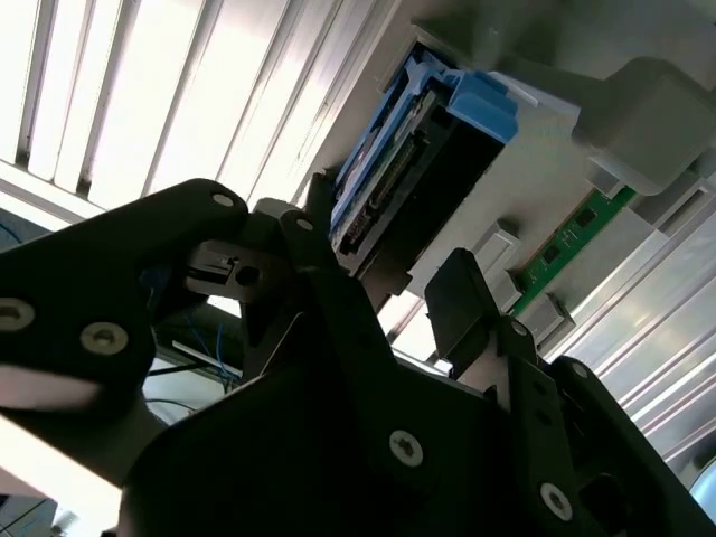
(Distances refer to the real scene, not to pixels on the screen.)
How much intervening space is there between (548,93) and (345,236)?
0.316ft

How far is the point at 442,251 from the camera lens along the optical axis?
292mm

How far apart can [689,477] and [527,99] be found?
34.2 cm

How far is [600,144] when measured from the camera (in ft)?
0.40

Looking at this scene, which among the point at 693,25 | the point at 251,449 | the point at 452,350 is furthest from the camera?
the point at 693,25

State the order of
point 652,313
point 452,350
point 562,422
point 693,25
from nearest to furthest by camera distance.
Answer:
point 562,422, point 452,350, point 693,25, point 652,313

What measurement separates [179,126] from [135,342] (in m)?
0.24

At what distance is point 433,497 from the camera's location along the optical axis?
6.4 cm

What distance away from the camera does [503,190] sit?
0.27 m

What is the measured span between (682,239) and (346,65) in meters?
0.24

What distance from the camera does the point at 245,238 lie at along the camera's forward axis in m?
0.10

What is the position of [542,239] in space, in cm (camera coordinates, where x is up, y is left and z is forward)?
(1.7, -12.0, 28.6)

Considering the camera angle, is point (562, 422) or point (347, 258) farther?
point (347, 258)

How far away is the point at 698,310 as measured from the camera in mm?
311

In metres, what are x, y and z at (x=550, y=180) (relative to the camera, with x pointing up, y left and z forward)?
(0.052, -0.117, 0.266)

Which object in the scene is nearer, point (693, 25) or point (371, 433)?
point (371, 433)

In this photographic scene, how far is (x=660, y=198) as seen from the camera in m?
0.26

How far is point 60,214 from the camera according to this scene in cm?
30.4

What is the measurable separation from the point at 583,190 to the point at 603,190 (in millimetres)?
20

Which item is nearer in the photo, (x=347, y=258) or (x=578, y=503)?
(x=578, y=503)

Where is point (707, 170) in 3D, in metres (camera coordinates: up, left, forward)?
(0.056, -0.207, 0.258)

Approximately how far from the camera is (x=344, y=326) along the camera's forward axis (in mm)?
81

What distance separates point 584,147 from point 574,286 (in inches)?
7.85
